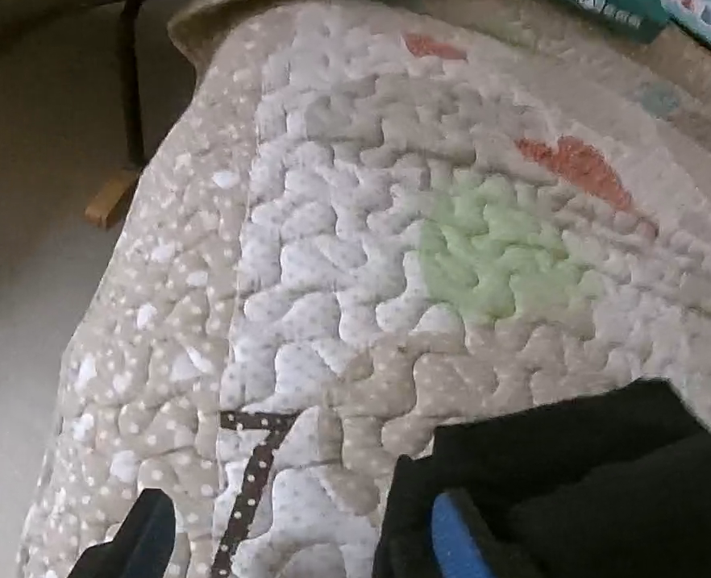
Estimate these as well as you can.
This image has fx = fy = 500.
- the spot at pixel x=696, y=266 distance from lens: 25.8 cm
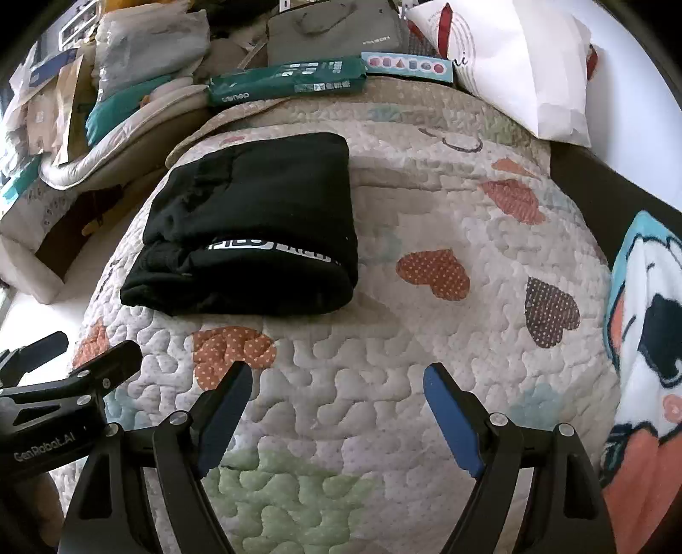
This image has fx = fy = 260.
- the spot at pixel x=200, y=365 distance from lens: 15.5 cm
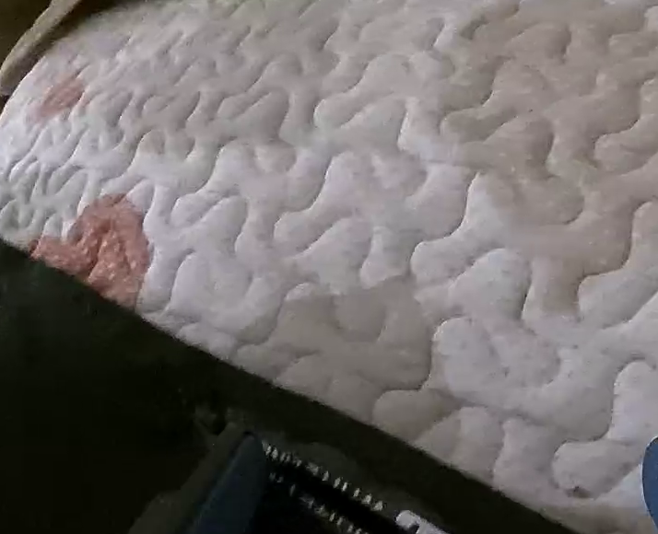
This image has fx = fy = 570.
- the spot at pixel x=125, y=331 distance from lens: 17.7 cm
